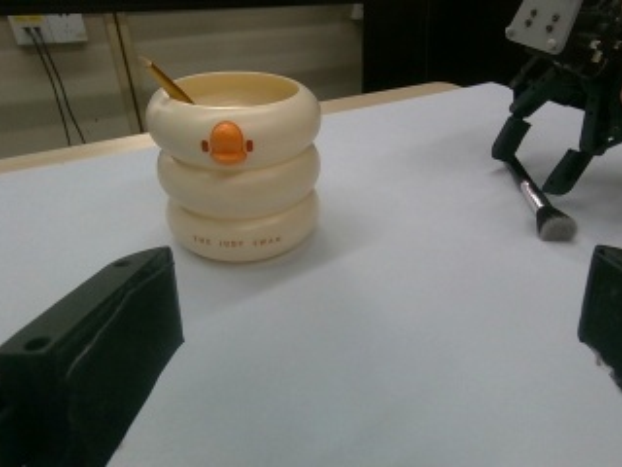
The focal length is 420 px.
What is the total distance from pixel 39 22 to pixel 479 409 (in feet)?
4.670

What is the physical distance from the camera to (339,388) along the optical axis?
7.76 inches

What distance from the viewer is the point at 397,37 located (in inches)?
55.84

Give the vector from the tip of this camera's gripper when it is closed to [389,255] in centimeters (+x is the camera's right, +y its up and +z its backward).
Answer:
(3.6, -0.8, -16.9)

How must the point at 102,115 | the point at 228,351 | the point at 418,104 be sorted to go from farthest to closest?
the point at 102,115 → the point at 418,104 → the point at 228,351

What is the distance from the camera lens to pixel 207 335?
224 mm

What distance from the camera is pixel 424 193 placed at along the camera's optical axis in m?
0.352

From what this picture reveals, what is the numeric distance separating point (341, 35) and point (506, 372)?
1.827 metres

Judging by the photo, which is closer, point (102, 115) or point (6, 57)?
point (6, 57)

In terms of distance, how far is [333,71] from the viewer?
1.841 m

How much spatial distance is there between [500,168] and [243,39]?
1388 millimetres

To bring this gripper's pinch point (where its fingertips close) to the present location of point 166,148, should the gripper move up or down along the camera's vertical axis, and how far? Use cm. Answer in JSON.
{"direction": "up", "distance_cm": 5.3}

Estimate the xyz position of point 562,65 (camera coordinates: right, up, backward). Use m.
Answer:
(0.185, 0.123, -0.296)

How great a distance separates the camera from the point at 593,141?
299 millimetres

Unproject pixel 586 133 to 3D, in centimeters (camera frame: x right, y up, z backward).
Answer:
(20.8, 7.6, -30.4)

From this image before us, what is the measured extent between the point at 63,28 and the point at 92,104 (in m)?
0.219

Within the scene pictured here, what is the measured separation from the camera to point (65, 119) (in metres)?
1.314

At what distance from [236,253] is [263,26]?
152.7 cm

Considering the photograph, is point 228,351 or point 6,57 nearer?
point 228,351

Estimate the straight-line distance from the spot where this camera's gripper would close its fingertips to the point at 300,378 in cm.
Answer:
11.2

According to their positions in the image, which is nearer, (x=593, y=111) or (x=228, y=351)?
(x=228, y=351)

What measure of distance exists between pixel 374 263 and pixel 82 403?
22.3cm

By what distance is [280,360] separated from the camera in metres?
0.210

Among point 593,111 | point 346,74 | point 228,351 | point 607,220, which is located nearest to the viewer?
point 228,351

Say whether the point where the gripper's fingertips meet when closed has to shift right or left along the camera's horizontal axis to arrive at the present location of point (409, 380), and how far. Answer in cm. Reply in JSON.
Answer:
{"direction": "right", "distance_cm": 3.0}

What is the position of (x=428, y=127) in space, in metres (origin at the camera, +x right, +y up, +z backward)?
(0.138, 0.124, -0.484)

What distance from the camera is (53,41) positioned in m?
1.210
